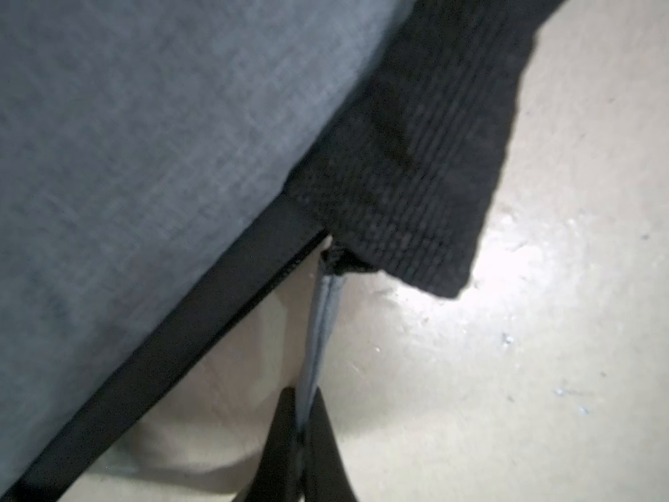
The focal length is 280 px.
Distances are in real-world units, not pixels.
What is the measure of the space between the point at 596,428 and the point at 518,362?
1.41 inches

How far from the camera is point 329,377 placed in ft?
0.312

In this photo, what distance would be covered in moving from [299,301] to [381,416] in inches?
1.90

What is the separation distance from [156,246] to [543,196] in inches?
4.06

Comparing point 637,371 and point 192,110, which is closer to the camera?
point 192,110

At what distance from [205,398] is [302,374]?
0.039m

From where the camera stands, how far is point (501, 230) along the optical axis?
0.085 metres

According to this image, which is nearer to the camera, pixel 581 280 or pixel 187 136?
pixel 187 136

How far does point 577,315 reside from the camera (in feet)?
0.302

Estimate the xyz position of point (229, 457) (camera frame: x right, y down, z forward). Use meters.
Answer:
(-0.040, 0.072, 0.103)

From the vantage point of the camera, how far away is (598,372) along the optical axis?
0.097 meters

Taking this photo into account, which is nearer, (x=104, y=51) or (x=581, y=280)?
(x=104, y=51)

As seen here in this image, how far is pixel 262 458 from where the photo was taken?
0.215 ft

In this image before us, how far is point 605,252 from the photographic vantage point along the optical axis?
8.7 cm

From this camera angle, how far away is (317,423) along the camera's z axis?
3.05 inches

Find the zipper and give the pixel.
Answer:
(160, 360)

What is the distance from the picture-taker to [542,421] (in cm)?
10.1

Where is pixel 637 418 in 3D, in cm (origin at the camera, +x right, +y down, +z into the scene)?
(9.7, 5.1, 10.2)
